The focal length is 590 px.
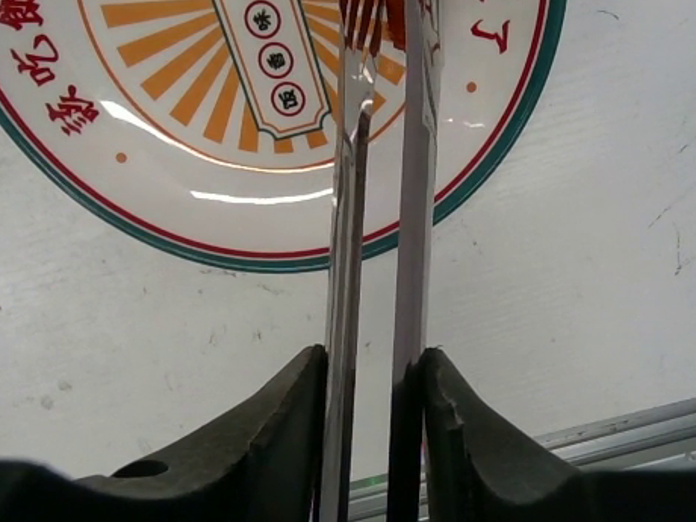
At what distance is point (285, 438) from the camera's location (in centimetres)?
9.6

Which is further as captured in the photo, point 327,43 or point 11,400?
point 11,400

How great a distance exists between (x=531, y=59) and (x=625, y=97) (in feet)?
0.17

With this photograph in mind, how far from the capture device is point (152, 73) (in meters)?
0.22

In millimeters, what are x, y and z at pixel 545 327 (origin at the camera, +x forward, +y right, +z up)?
(277, 95, -32)

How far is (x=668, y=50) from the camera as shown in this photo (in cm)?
22.0

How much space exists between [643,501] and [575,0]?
223 mm

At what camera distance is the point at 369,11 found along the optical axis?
148mm

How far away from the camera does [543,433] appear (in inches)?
12.16

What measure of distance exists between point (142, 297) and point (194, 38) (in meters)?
0.12

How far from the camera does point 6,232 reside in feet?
0.85

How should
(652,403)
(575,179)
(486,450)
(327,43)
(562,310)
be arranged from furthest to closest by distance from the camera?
(652,403) → (562,310) → (575,179) → (327,43) → (486,450)

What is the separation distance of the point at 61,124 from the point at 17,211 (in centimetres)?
5.6

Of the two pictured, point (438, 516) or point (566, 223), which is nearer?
point (438, 516)

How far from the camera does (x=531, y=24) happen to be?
0.20m

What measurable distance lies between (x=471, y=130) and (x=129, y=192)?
13.1 centimetres

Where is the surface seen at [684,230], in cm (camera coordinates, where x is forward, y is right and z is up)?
(25.4, 15.1, 1.4)

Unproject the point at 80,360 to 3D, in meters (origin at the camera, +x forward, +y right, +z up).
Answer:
(0.290, -0.127, -0.048)

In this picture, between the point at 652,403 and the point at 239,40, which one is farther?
the point at 652,403

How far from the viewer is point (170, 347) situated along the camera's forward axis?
286mm

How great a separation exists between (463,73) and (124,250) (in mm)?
159

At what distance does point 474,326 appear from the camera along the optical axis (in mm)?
277

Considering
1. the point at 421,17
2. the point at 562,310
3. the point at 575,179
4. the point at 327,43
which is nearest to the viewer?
the point at 421,17
